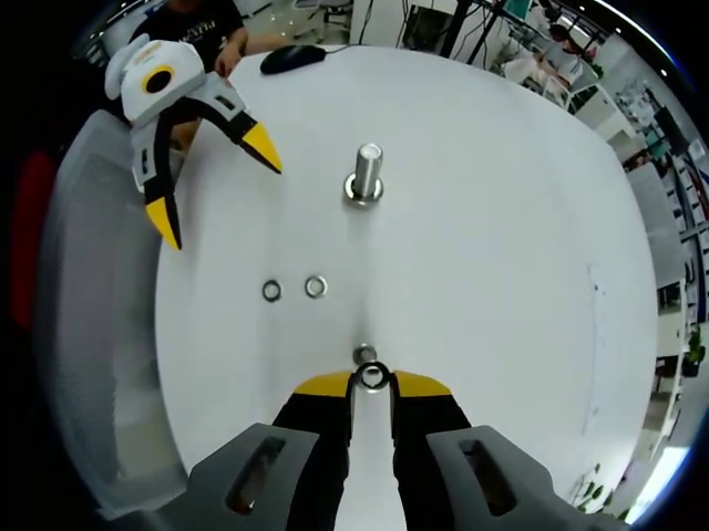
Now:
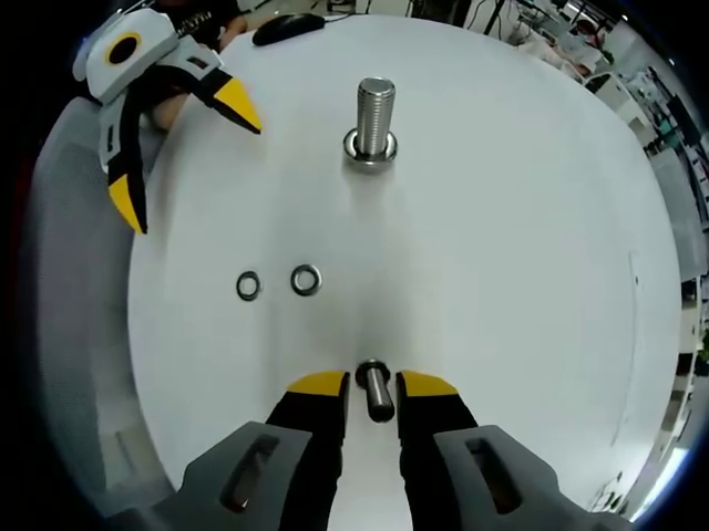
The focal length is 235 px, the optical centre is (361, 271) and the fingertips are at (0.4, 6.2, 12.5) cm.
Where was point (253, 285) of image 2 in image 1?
[275, 290]
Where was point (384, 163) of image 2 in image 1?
[373, 202]
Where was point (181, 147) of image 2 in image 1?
[202, 170]
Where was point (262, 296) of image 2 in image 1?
[282, 299]
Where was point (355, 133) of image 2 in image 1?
[352, 176]
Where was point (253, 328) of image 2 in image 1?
[270, 327]
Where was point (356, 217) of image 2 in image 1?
[351, 242]
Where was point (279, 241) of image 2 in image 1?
[295, 258]
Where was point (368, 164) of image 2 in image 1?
[361, 203]
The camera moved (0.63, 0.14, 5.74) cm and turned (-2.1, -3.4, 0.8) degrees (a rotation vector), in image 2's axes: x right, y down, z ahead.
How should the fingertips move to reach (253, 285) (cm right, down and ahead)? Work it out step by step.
Same point in image 1: (275, 290)
Lens distortion: small
Without the rotation = (275, 290) rotated by (2.1, 3.4, -0.8) degrees = (291, 282)
Parallax in x = 291 - 253 = 38 px
Pixels from centre = 291 - 361 = -70 px
Depth = (focal length * move right - pixels from centre * move ahead) / parallax = (235 * 0.63 - (-70) * 5.74) / 38 = (148.05 - (-401.8)) / 38 = 549.85 / 38 = 14.5 cm
Right of the camera ~ -7.3 cm
Down from the camera ~ 1.0 cm
From the fingertips = (right, down, depth) - fingertips = (-7.3, 1.0, 14.5) - (0.4, 6.2, 12.5) = (-7.7, -5.2, 2.0) cm
Between the fingers? no
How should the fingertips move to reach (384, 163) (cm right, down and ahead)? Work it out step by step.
Same point in image 1: (373, 202)
Lens distortion: too large to triangulate
Estimated depth ~ 13.6 cm
Right of the camera ~ 1.4 cm
Down from the camera ~ -6.8 cm
From the fingertips = (right, down, depth) - fingertips = (1.4, -6.8, 13.6) - (0.4, 6.2, 12.5) = (1.0, -13.0, 1.1) cm
Between the fingers? no
